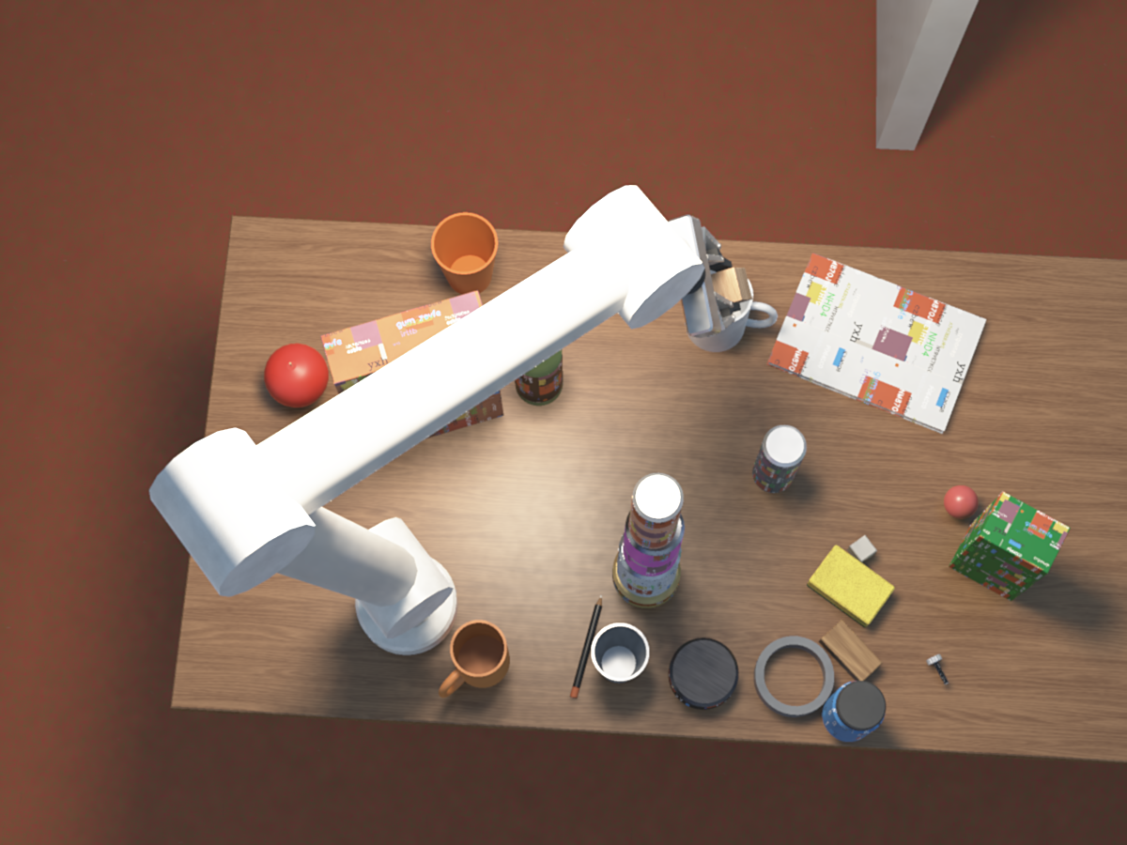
As far as I can tell, the can at x=779, y=458 is 6.6 feet from the camera.
The spot at x=272, y=24 appears at a camera distance of 10.6 feet.
The range from the camera to the pen at x=586, y=649 is 6.8 feet.
The range from the camera to the book at x=876, y=343 is 7.2 feet.
The spot at x=884, y=291 sits 7.3 feet from the camera.
